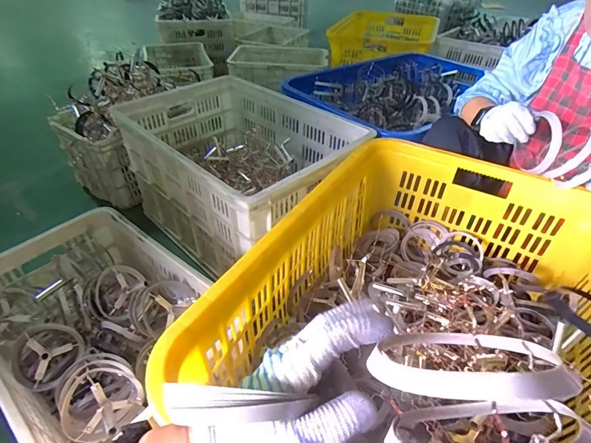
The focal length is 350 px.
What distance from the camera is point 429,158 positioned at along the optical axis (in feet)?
2.958

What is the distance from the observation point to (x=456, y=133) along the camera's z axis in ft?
3.035

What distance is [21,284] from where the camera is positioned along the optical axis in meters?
0.787

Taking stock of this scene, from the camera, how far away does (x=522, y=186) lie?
828mm

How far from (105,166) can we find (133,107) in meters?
0.237

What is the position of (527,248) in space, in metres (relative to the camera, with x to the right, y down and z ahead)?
(0.582, 0.069, 0.884)

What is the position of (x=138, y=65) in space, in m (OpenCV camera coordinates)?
(-0.552, -0.547, 1.207)

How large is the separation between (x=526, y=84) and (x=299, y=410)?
1028mm

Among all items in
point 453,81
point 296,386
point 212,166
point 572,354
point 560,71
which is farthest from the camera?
point 453,81

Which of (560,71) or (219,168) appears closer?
(560,71)

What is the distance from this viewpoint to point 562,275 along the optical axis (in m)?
0.847

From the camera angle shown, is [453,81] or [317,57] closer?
[453,81]

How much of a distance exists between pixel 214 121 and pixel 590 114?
113.3 centimetres

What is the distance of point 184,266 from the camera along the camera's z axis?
708 mm

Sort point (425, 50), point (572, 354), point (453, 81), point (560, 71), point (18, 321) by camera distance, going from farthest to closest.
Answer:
1. point (425, 50)
2. point (453, 81)
3. point (560, 71)
4. point (18, 321)
5. point (572, 354)

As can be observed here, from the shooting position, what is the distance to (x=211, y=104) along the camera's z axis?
1307mm

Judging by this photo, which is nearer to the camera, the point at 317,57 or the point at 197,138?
the point at 197,138

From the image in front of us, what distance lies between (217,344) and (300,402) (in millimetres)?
380

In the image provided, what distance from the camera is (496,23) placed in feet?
7.042

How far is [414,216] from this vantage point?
1.009 metres

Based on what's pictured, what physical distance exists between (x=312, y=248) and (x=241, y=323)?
0.258 metres

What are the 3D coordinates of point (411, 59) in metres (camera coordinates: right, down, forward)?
(0.525, -0.736, 1.589)

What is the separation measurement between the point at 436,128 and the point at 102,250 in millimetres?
952
